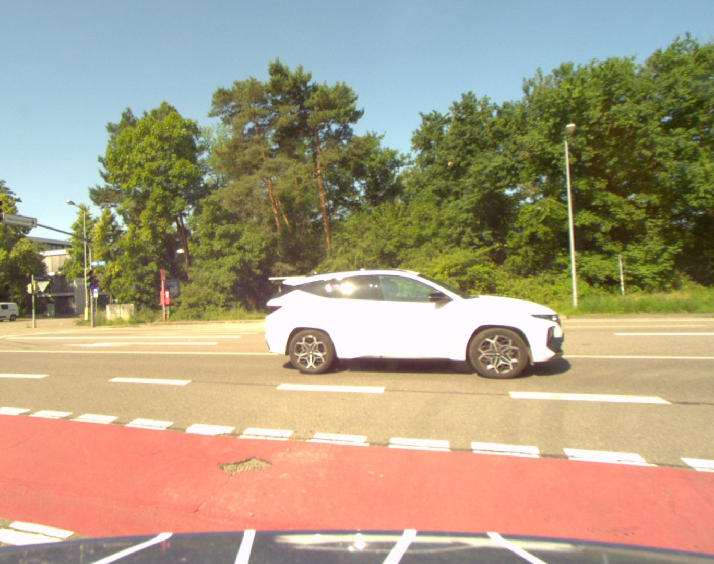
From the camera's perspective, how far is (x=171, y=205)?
29.9 metres

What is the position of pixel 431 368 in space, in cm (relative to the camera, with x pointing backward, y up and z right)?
(-717, -123, 93)

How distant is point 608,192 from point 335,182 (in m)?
18.4

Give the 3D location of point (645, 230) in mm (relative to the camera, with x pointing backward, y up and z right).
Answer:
(-32658, 2953, 16088)

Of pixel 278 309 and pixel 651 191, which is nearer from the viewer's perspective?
pixel 278 309

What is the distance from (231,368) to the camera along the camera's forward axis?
8860mm

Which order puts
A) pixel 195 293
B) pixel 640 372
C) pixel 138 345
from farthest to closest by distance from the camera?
pixel 195 293 > pixel 138 345 > pixel 640 372

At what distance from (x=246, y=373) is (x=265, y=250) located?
22.5m

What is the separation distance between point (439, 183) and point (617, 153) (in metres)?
9.87

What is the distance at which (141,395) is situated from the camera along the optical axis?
21.8 ft

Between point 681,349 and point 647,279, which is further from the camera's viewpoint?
point 647,279

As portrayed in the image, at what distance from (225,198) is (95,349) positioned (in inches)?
737

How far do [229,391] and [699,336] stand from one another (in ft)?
32.1

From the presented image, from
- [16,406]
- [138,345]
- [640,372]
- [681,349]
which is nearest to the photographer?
[16,406]

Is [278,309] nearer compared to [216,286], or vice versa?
[278,309]

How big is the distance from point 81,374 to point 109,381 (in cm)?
113

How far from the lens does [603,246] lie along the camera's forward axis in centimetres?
3087

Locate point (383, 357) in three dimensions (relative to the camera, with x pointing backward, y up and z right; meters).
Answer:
(-7.31, -1.13, 0.28)

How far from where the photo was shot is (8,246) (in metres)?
42.0

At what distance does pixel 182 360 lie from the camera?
32.2 ft

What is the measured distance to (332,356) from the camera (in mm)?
7378

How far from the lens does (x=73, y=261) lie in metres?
52.5

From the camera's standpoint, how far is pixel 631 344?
1053 cm
